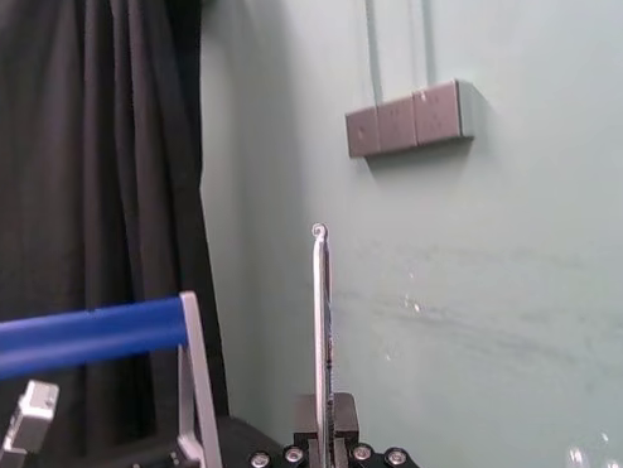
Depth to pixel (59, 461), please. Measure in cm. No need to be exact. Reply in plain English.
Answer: 118 centimeters from the camera.
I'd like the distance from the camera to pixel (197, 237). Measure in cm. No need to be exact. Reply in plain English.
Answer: 110 centimeters.
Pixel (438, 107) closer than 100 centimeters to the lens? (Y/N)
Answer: Y.
